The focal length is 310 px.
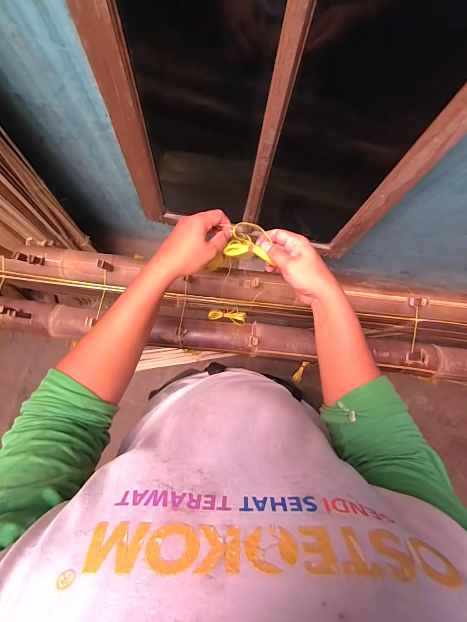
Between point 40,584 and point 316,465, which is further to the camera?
point 316,465

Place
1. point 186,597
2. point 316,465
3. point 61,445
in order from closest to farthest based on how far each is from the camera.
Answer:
1. point 186,597
2. point 316,465
3. point 61,445

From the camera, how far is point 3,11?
522 millimetres

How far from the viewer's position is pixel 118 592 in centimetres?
17.8

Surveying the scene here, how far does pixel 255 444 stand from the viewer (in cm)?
31.2

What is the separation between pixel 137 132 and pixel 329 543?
688 millimetres

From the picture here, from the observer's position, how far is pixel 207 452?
291 millimetres

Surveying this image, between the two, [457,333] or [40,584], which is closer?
[40,584]

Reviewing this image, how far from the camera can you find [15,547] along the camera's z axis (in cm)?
20.3

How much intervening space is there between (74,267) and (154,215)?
0.316m

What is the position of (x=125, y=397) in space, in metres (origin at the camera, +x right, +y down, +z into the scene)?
(-0.463, 0.373, 1.329)

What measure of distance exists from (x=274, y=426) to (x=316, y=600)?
180mm

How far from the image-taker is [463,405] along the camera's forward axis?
153.4 cm

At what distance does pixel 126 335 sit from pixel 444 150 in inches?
22.87

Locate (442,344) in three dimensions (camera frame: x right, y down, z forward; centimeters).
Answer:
(49.9, 7.9, 73.6)

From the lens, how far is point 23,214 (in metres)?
0.889

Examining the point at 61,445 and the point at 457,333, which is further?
the point at 457,333

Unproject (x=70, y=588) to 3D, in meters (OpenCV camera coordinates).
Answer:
(-0.095, 0.161, 0.179)

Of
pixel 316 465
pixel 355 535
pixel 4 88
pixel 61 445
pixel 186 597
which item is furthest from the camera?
pixel 4 88

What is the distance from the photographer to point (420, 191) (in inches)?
31.42

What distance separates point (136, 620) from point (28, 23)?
817 millimetres

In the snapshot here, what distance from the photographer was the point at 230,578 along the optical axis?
0.185 m

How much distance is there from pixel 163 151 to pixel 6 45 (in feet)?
1.236
